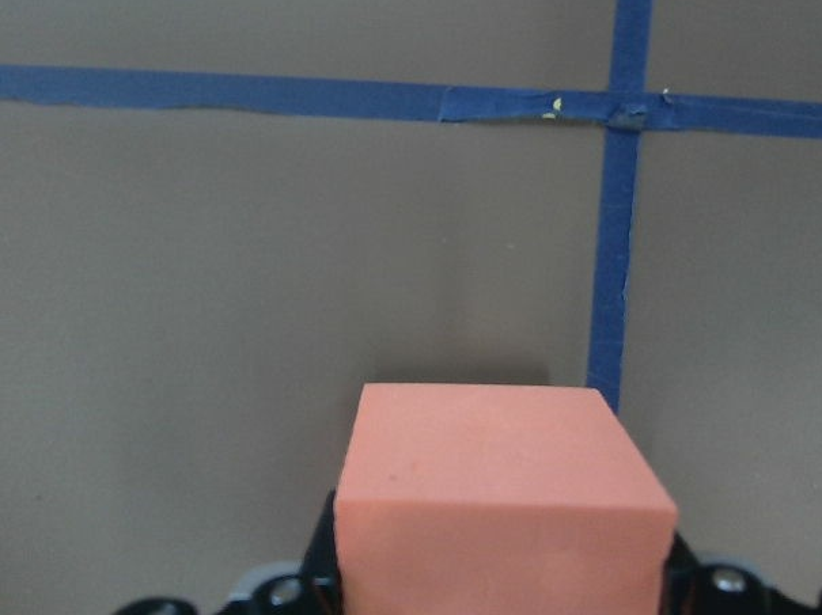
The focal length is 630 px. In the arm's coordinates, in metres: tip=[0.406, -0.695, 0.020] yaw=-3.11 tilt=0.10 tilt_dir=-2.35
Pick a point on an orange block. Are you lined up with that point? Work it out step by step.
Orange block: at (491, 500)
Spot straight below the gripper: (484, 518)
Gap right in the image ≈ -0.003 m
Gap up in the image ≈ 0.019 m
Image right, in the arm's axes = (cos(yaw), sin(yaw)) = (cos(-3.11), sin(-3.11)) = (-1.000, -0.032)
Image up, in the arm's axes = (-sin(yaw), cos(yaw)) = (0.032, -1.000)
Move = gap right * image right + gap up * image up = -0.003 * (-1.000, -0.032) + 0.019 * (0.032, -1.000) = (0.004, -0.019) m
Target = tip + move = (0.406, -0.695) + (0.004, -0.019) = (0.410, -0.714) m
Length of the move = sqrt(0.004^2 + (-0.019)^2) = 0.019 m
Lined up (within 0.02 m)? 0.019 < 0.02, so yes
